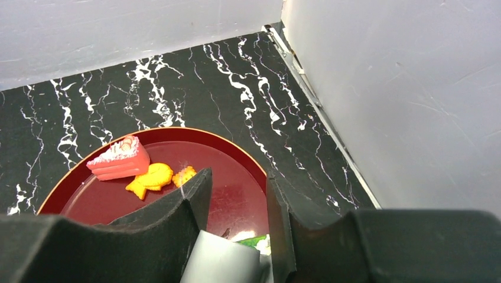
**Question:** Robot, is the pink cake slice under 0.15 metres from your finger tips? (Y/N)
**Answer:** N

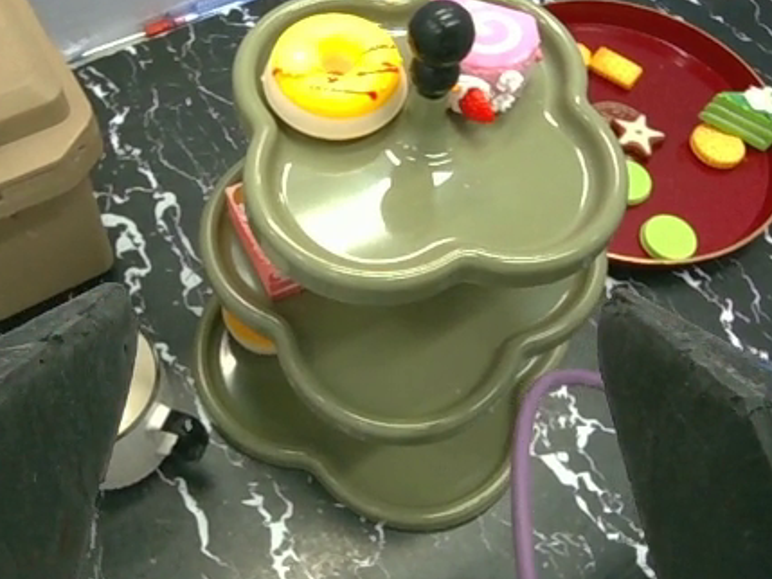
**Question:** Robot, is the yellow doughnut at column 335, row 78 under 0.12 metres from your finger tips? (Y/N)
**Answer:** N

